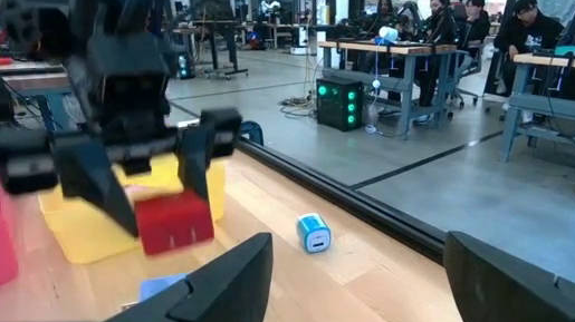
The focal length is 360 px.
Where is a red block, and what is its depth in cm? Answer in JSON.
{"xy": [175, 225], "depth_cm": 24.4}
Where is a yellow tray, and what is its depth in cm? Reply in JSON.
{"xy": [90, 237], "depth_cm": 37.1}
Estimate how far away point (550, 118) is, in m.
2.80
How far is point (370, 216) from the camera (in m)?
0.45
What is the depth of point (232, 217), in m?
0.47
